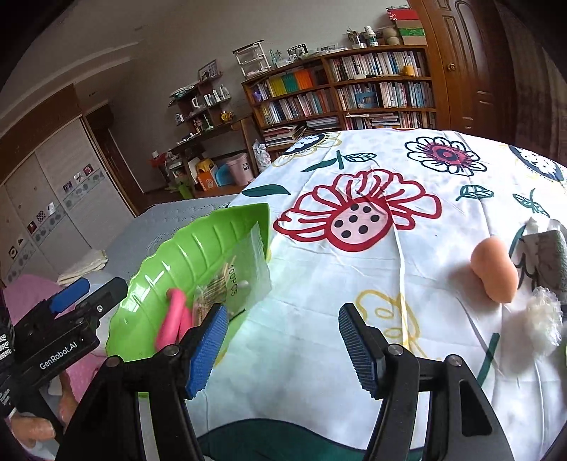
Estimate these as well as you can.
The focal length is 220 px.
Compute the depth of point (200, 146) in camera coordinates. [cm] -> 257.3 cm.
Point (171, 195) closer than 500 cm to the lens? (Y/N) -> Y
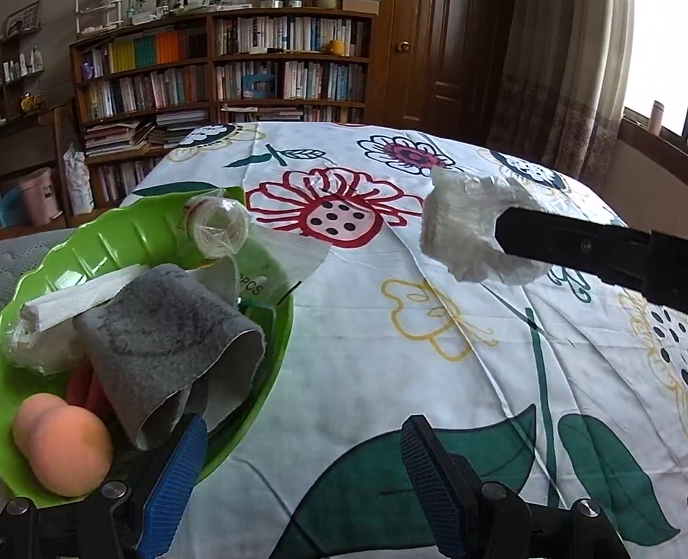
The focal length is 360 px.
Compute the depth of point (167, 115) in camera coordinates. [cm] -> 157.6 cm.
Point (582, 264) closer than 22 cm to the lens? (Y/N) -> Y
